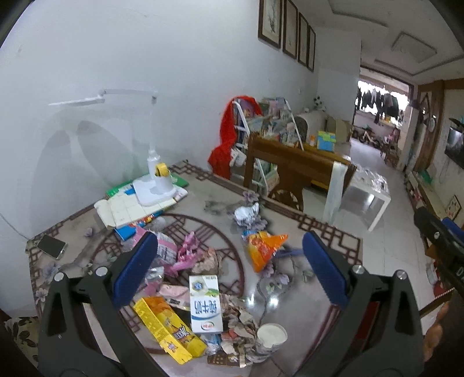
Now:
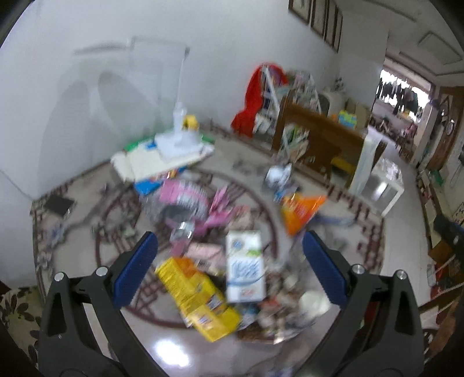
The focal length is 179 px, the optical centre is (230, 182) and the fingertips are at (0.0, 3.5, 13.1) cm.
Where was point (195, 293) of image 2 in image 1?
[164, 325]
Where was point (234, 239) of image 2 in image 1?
[195, 282]
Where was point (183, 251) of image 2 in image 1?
[156, 290]
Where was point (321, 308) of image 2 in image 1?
[279, 338]
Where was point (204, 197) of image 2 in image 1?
[172, 244]
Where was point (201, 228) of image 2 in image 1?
[171, 270]
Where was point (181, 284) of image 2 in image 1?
[152, 317]
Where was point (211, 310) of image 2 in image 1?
[178, 339]
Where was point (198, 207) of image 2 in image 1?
[166, 253]
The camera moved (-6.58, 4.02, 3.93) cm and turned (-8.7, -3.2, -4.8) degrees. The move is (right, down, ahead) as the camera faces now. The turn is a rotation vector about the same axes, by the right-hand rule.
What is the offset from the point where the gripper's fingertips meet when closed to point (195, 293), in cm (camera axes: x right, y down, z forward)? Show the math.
Match in image 1: (164, 325)
Lens distortion: too large to triangulate
Depth: about 19.9 cm
Right of the camera: about -4.6 cm
Down from the camera: about 14.7 cm
Offset = (right, down, depth) - fingertips = (-4.6, 14.7, 19.9) - (0.0, 3.5, 13.1) = (-4.6, 11.2, 6.8) cm
Would the fingertips close on that exact spot? no
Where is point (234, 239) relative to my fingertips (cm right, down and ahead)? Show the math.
Match in image 1: (195, 282)
Lens distortion: too large to triangulate
Depth: about 27.0 cm
Right of the camera: about 0.6 cm
Down from the camera: about 9.0 cm
Offset = (right, down, depth) - fingertips = (0.6, 9.0, 27.0) - (0.0, 3.5, 13.1) = (0.6, 5.5, 13.9) cm
Would the fingertips close on that exact spot? no
